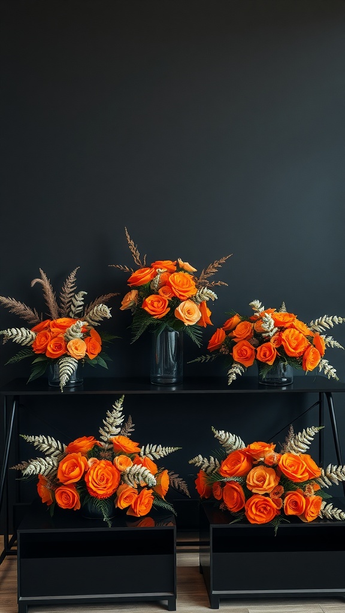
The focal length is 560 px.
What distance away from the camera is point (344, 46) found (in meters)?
2.48

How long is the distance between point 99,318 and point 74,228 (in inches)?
18.6

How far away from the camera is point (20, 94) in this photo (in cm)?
243

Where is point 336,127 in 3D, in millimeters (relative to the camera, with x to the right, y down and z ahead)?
(735, -801, 2490)

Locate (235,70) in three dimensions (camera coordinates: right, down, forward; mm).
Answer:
(277, -1044, 2463)

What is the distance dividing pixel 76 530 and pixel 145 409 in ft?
2.37

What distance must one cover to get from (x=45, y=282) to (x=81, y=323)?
1.06ft

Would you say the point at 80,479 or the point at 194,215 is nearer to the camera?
the point at 80,479

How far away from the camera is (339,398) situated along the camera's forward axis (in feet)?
8.32

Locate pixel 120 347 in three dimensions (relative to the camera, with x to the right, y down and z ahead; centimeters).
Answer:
(-23, 18, 247)

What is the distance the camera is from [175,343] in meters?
2.23

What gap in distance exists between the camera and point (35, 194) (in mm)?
2445

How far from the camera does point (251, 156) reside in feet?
8.14

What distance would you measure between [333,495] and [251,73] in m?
1.94

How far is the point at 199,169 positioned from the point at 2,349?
1179mm

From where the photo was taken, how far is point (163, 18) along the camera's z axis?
96.2 inches

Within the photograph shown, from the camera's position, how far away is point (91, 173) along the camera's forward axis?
8.05 feet

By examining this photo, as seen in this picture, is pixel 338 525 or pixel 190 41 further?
pixel 190 41

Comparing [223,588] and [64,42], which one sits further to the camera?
[64,42]

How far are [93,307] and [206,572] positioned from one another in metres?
1.11

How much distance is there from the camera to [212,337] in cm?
230
